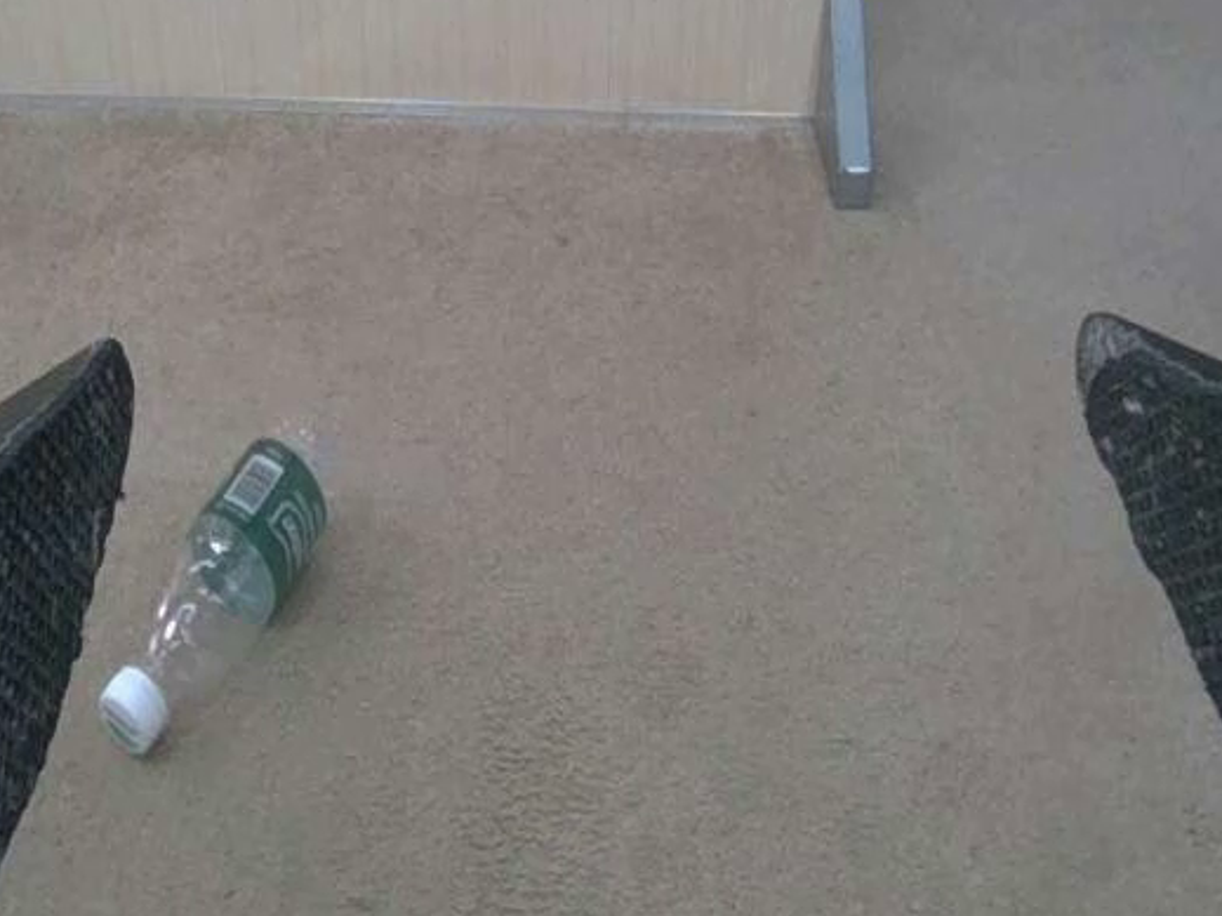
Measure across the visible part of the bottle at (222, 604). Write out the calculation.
True size ≈ 5.3 cm
Edges: (173, 577), (261, 627)
Apparent size = √((261 - 173)² + (627 - 577)²) = 101 px
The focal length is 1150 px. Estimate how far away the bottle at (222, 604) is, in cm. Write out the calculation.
Depth = focal length × true size / apparent size = 1150 × 5.3 / 101 = 60.3 cm
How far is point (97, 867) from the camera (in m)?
0.520
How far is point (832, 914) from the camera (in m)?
0.501
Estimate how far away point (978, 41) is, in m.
1.209
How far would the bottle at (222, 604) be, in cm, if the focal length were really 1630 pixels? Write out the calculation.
Depth = focal length × true size / apparent size = 1630 × 5.3 / 101 = 85.5 cm
